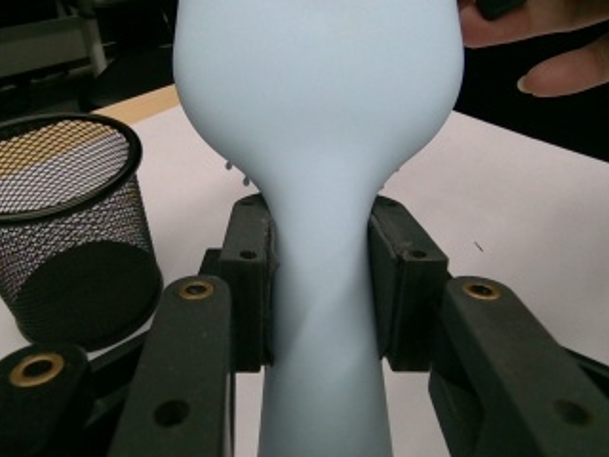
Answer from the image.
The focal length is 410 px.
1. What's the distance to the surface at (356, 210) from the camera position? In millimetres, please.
99 millimetres.
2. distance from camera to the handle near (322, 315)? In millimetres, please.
91 millimetres.
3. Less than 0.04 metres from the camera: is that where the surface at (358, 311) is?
No.
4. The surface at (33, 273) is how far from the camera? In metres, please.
0.174 metres.
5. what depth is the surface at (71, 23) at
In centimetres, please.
145.4 centimetres.
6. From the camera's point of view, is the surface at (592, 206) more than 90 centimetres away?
No.
